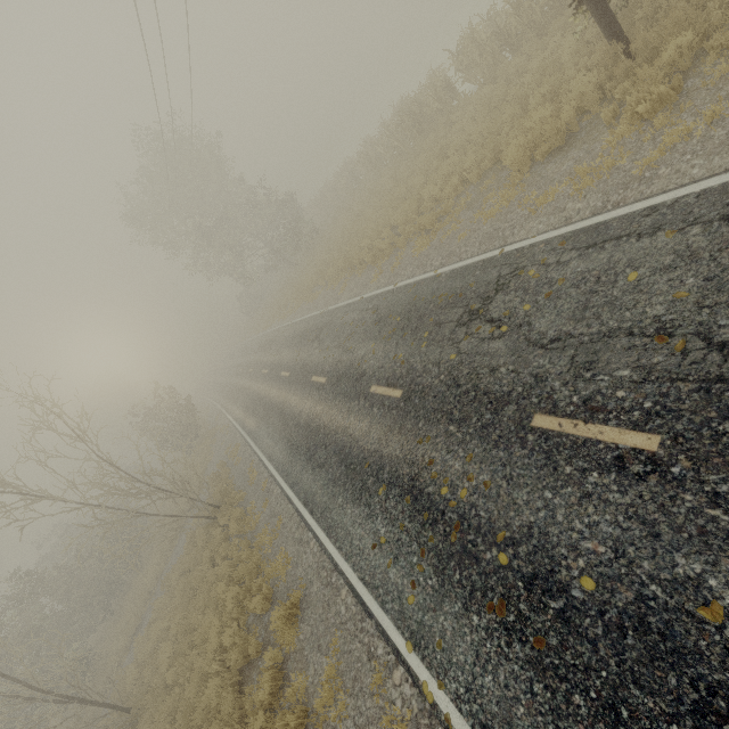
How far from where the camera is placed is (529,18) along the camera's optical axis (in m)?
11.8

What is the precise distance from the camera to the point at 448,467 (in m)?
5.96

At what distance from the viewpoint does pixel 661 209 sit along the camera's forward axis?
513 centimetres

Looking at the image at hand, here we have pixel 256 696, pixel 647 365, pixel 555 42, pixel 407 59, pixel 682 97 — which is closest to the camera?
pixel 647 365

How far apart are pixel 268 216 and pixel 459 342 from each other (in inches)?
1124

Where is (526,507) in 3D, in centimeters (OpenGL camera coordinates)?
(203, -178, -455)

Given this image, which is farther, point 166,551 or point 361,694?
point 166,551

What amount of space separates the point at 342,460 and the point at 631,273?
22.6 ft

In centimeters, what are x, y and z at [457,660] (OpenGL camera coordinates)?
(113, -360, -444)

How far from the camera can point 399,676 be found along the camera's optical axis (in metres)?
5.16

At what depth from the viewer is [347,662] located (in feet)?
20.1

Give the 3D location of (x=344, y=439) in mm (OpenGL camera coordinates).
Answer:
(-517, -1937, -9461)

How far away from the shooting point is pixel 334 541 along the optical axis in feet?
25.6

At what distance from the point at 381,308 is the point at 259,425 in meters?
9.26

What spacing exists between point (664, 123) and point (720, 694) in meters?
7.52

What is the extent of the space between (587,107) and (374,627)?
11049 mm

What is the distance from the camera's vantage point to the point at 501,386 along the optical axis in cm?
584

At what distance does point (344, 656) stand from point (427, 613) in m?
2.28

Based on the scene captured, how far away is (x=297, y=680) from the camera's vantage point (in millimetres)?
6797

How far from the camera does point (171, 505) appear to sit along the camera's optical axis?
2761cm

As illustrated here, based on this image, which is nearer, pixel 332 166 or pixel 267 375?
pixel 267 375

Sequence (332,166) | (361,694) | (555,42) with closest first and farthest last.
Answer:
(361,694)
(555,42)
(332,166)

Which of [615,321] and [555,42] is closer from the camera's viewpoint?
[615,321]
